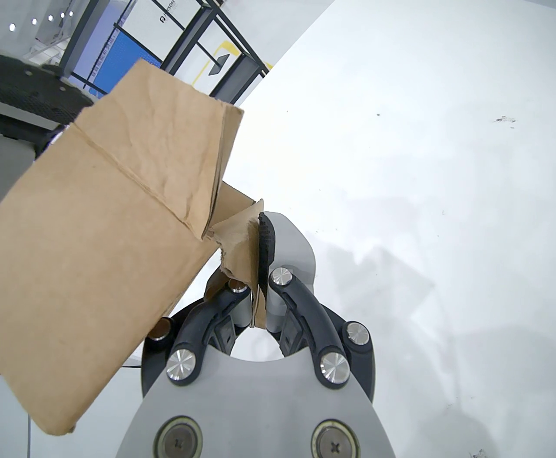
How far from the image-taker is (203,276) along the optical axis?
0.36 m

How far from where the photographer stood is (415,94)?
0.682ft

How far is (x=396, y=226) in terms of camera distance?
0.622 ft

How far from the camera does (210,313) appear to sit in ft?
0.25

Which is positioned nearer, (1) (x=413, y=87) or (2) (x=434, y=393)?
(2) (x=434, y=393)

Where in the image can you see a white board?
(172, 13)

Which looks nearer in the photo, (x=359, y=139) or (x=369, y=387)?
(x=369, y=387)

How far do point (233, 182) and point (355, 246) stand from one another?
252 millimetres

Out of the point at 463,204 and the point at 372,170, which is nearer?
the point at 463,204

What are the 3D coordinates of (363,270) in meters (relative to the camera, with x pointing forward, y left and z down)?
(0.199, -0.099, 0.045)

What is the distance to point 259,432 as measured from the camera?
4.6 cm

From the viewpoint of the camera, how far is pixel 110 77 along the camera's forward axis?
243.1 cm

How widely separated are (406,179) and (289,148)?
0.17 metres

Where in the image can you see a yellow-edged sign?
[229, 47]

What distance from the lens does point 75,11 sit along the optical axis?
3.32 meters

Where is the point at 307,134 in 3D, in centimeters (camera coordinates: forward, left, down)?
(30.0, -6.6, -13.2)

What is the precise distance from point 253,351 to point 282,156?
273mm

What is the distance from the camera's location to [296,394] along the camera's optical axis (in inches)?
2.06

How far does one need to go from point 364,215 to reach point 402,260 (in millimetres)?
57
